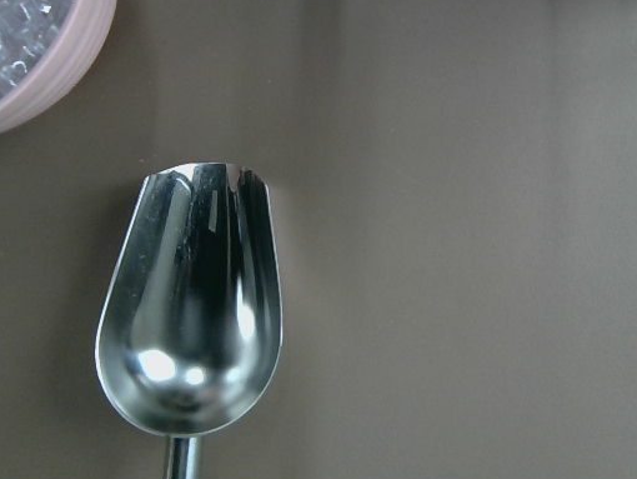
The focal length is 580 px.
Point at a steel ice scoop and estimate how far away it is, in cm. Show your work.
Position in the image: (192, 298)
Endpoints: (160, 434), (240, 168)
Span in the image = sqrt((240 - 160)^2 + (434 - 168)^2) = 278 px
Actual span: about 14.7 cm
Depth = focal length * actual span / span in the image = 580 * 14.7 / 278 = 30.7 cm
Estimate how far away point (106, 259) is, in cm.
34.3
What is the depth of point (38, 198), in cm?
34.4
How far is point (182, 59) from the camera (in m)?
0.349
